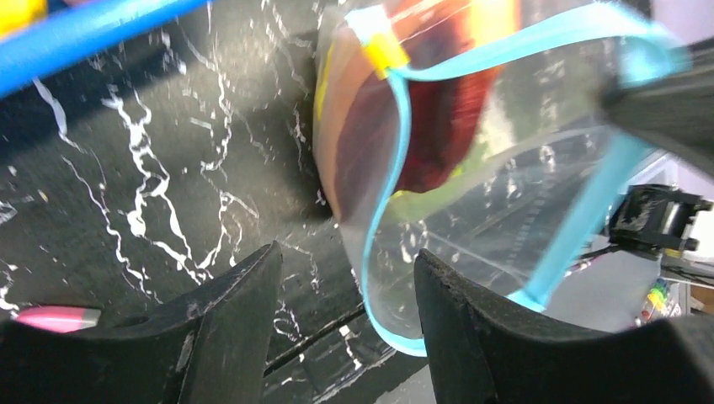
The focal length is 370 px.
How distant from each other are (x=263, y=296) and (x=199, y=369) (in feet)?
0.158

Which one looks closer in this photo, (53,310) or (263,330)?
(263,330)

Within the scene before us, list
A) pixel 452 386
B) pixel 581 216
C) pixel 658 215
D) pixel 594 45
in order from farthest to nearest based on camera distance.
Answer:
pixel 658 215 → pixel 581 216 → pixel 594 45 → pixel 452 386

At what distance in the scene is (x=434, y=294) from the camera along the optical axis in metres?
0.103

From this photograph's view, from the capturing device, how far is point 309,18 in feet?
1.066

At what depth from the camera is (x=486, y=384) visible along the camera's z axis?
65 mm

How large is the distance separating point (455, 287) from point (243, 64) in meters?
0.282

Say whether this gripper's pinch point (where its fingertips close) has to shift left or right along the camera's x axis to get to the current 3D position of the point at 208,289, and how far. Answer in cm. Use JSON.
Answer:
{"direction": "left", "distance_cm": 3.6}

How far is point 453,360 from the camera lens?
0.278ft

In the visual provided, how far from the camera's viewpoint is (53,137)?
0.260 m

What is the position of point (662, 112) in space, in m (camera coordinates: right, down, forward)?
(0.092, -0.028, 0.106)

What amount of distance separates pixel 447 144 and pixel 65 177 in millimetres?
277

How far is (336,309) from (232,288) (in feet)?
1.026

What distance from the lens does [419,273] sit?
12.5cm

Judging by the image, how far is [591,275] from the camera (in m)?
0.597

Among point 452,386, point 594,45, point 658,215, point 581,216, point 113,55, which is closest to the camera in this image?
point 452,386

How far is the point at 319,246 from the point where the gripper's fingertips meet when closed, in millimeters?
224

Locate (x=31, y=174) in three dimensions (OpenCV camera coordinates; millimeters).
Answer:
(-230, -22, 259)

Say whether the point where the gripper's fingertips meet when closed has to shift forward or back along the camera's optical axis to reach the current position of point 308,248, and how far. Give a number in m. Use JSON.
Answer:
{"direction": "forward", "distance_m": 0.216}

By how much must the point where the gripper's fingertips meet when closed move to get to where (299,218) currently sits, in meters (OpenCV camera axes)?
(-0.048, -0.006, 0.206)

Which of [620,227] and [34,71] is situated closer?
[34,71]

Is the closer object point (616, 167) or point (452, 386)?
point (452, 386)

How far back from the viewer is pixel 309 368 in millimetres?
391

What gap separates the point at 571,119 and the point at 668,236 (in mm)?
395

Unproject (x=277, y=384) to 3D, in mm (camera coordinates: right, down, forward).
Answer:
(-76, 187, 378)

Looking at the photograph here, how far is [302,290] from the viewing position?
0.370 m
